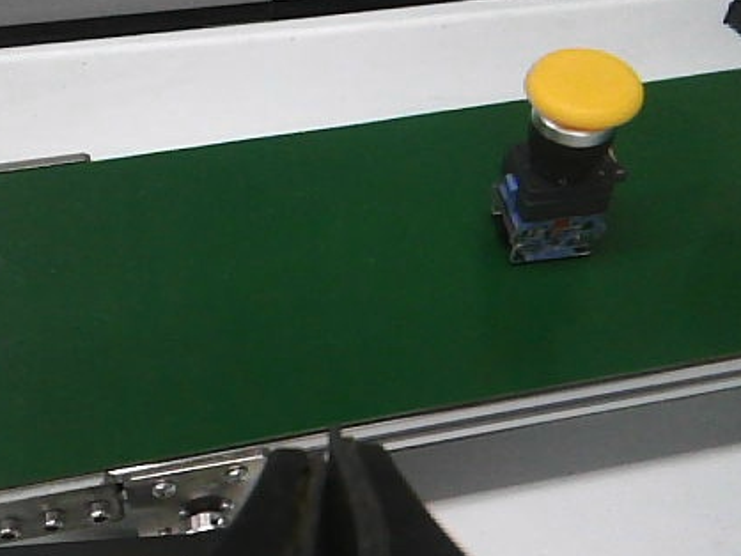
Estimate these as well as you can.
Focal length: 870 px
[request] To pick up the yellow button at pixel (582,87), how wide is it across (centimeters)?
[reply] 3.6 centimeters
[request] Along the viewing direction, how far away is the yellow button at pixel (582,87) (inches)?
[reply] 11.1 inches
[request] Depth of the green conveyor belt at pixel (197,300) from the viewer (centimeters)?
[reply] 32.6 centimeters
